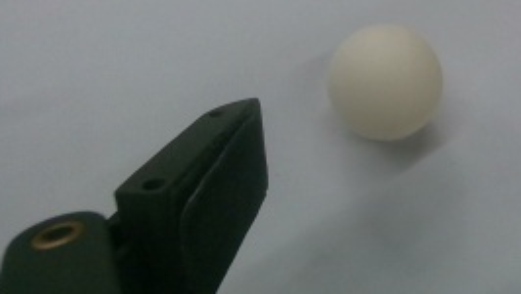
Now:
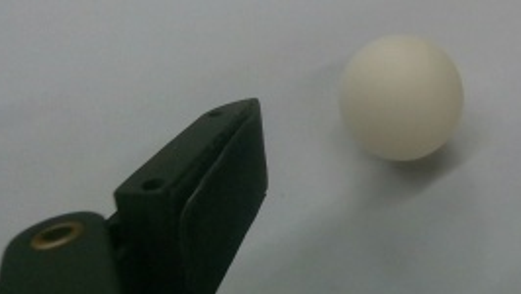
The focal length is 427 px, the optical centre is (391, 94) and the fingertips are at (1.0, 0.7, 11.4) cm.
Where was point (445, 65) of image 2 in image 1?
[425, 51]
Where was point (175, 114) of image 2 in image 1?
[175, 105]
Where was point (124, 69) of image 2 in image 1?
[126, 65]
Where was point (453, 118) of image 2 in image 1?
[433, 101]
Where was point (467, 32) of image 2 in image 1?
[451, 24]
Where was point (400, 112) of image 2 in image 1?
[384, 97]
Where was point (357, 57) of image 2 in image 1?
[343, 46]
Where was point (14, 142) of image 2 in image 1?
[22, 135]
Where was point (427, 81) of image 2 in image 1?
[409, 67]
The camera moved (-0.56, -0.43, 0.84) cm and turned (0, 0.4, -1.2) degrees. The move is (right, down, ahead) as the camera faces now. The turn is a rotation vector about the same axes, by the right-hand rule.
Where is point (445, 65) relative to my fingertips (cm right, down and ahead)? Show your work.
Same point in image 1: (425, 51)
Lens distortion: small
With the camera's turn undone = (425, 51) rotated by (0, -0.4, 1.2) degrees = (423, 52)
Disparity in x = 423 - 445 = -22 px
Pixels from centre = 423 - 391 = 32 px
Depth = (focal length * move right - pixels from centre * move ahead) / disparity = (427 * (-0.56) - 32 * 0.84) / (-22) = (-239.12 - 26.88) / (-22) = -266 / (-22) = 12.1 cm
Right of the camera = (x - centre x) * depth / focal length = (445 - 391) * 12.1 / 427 = 1.5 cm
Down from the camera = (y - centre y) * depth / focal length = (65 - 94) * 12.1 / 427 = -0.8 cm
Offset = (right, down, depth) - fingertips = (1.5, -0.8, 12.1) - (1.0, 0.7, 11.4) = (0.5, -1.5, 0.7) cm
Between the fingers? maybe
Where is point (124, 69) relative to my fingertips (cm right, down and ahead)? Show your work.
Same point in image 1: (126, 65)
Lens distortion: small
With the camera's turn undone = (126, 65) rotated by (0, -0.4, 1.2) degrees = (123, 59)
Disparity in y = 59 - 69 = -10 px
Pixels from centre = 59 - 94 = -35 px
Depth = (focal length * move down - pixels from centre * move ahead) / disparity = (427 * (-0.43) - (-35) * 0.84) / (-10) = (-183.61 - (-29.4)) / (-10) = -154.21 / (-10) = 15.4 cm
Right of the camera = (x - centre x) * depth / focal length = (124 - 391) * 15.4 / 427 = -9.6 cm
Down from the camera = (y - centre y) * depth / focal length = (69 - 94) * 15.4 / 427 = -0.9 cm
Offset = (right, down, depth) - fingertips = (-9.6, -0.9, 15.4) - (1.0, 0.7, 11.4) = (-10.6, -1.6, 4.0) cm
Between the fingers? no
